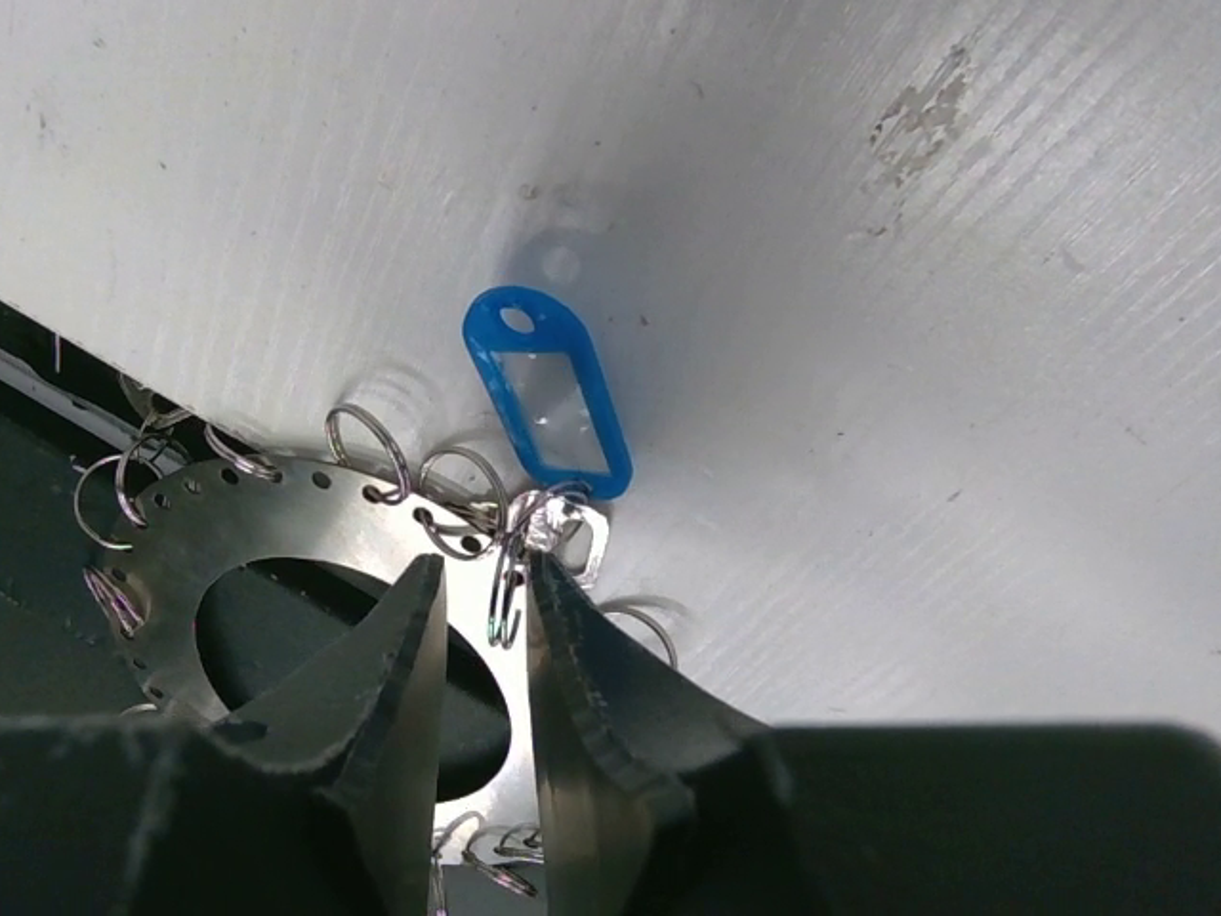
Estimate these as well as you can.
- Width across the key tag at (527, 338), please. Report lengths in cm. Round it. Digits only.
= 2
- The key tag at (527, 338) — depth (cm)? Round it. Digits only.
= 14
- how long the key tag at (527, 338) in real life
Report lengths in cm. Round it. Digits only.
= 4
